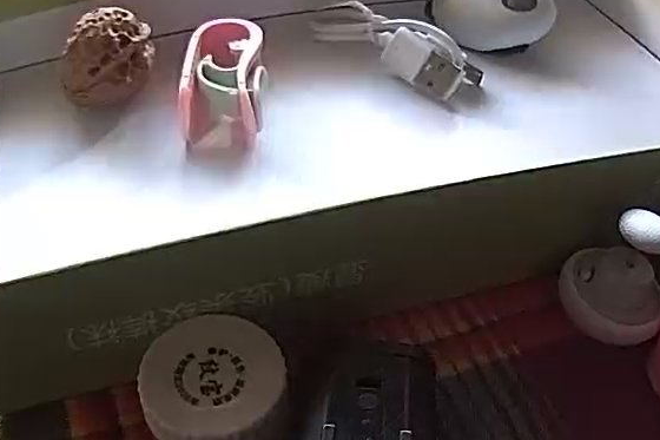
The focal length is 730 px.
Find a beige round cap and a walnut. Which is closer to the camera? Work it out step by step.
Beige round cap: pixel (212, 392), depth ~ 12.5 cm
Walnut: pixel (107, 56), depth ~ 18.8 cm
Depths: 12.5 < 18.8
Closer: beige round cap
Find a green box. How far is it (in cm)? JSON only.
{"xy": [350, 244], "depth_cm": 13.6}
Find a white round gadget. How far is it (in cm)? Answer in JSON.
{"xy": [496, 1], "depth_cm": 22.9}
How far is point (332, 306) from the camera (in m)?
0.149
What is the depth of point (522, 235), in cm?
15.2
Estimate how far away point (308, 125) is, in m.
0.204
